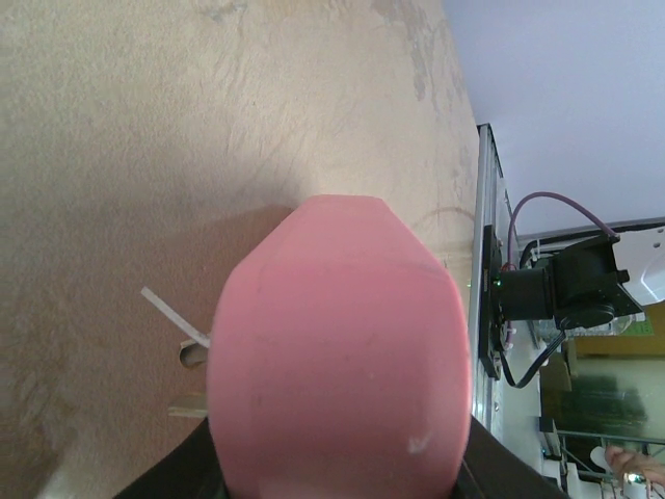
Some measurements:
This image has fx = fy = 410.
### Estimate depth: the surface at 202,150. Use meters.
0.130

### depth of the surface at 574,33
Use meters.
0.541

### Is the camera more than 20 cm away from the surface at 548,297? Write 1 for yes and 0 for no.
1

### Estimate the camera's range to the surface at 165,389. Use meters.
0.109

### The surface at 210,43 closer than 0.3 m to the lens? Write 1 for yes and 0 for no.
1

